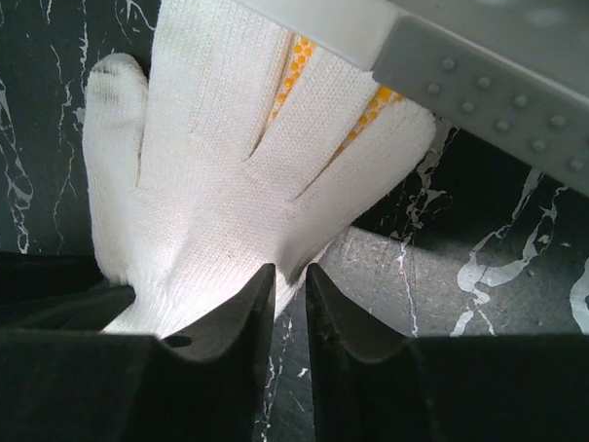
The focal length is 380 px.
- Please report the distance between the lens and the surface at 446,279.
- 16.0 cm
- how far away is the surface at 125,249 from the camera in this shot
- 20.6 cm
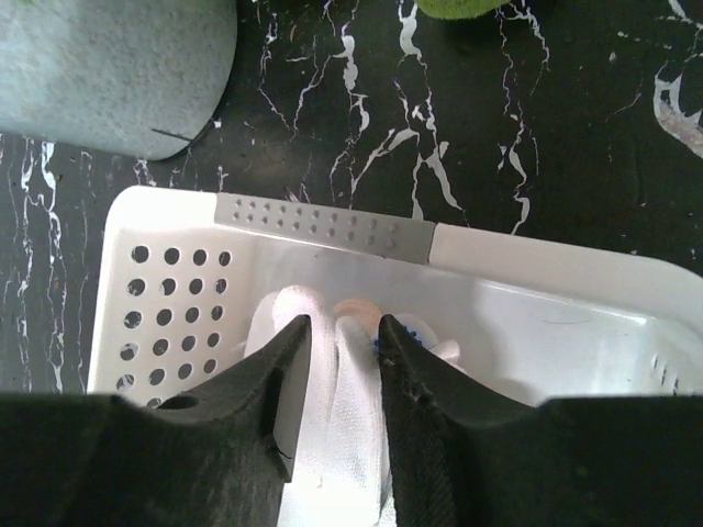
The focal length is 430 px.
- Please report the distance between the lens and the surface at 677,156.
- 15.0 cm
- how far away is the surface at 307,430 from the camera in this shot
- 16.7 cm
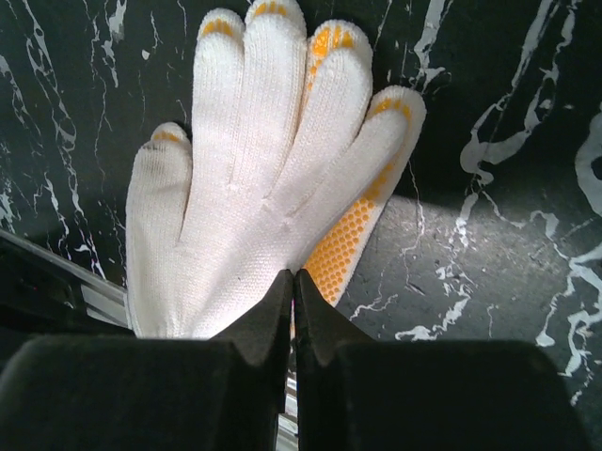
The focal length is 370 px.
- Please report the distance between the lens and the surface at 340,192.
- 14.8 cm
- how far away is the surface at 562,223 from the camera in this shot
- 14.7 cm
